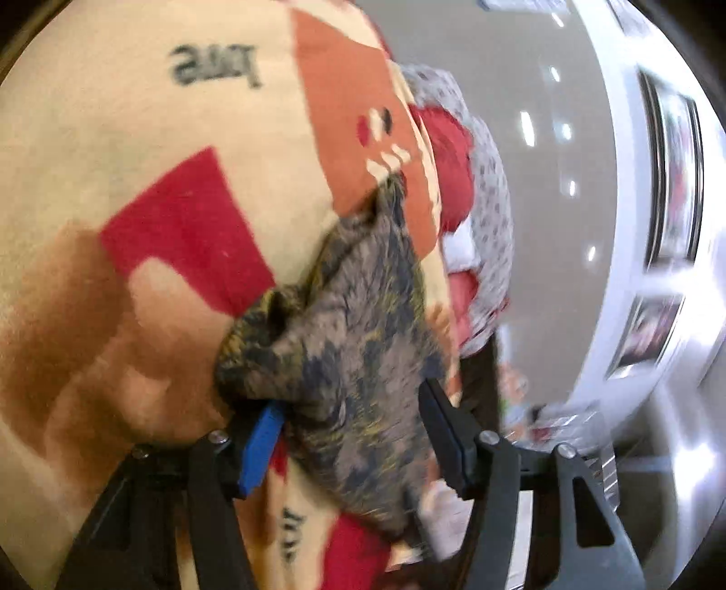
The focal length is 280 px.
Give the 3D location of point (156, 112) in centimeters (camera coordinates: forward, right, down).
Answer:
(5.0, -5.6, -5.7)

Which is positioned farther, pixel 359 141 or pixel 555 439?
pixel 555 439

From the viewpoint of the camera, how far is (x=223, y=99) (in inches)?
2.94

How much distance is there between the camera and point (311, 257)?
14.9cm

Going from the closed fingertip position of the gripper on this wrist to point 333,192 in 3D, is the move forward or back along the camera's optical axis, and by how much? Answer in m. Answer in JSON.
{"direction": "forward", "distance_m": 0.038}

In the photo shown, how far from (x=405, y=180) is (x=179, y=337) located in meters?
0.309

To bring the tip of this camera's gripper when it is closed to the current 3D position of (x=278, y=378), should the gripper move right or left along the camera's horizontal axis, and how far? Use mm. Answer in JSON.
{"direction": "left", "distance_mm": 26}

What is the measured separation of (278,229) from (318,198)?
1.78 inches

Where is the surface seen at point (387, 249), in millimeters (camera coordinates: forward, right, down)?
(201, 27, -45)

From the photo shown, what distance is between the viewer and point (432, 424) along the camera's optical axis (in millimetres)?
95

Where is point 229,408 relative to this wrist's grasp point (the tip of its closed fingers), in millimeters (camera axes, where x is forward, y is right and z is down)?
(-41, -43, 1)

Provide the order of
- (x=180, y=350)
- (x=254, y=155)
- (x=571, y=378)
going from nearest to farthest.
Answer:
(x=180, y=350) < (x=254, y=155) < (x=571, y=378)

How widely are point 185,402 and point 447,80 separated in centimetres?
112.5

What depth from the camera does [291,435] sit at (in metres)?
0.117

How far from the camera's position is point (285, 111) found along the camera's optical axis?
11.2 cm

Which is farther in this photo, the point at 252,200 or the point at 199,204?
the point at 252,200

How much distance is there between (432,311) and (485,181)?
2.633 ft

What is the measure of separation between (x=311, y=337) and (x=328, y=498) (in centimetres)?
11.2

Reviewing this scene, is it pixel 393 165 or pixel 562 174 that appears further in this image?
pixel 562 174

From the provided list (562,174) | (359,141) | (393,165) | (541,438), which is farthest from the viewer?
(541,438)

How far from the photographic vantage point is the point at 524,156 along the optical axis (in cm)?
100.4

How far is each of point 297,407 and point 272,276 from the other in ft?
0.187

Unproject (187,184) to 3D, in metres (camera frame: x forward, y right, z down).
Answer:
(0.070, -0.051, -0.039)

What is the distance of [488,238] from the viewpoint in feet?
3.360

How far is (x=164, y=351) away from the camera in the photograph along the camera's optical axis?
66mm

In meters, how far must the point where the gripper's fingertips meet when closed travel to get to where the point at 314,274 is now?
0.060

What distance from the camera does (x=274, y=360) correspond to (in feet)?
0.314
